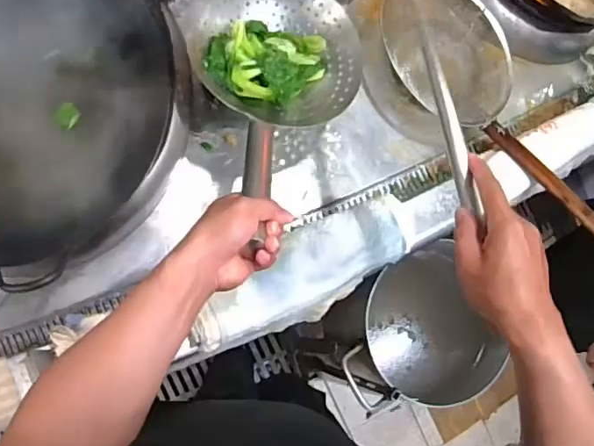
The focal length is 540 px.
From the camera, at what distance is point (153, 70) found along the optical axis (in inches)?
25.45

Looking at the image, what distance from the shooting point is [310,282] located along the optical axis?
2.351 ft

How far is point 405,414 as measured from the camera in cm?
153.9

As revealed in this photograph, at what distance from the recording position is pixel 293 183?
0.844 meters

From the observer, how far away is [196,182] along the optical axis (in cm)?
82.0

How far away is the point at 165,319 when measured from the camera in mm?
473

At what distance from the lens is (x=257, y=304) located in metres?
0.694

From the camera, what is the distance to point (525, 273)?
17.87 inches

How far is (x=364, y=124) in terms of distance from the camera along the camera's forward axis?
2.973 feet
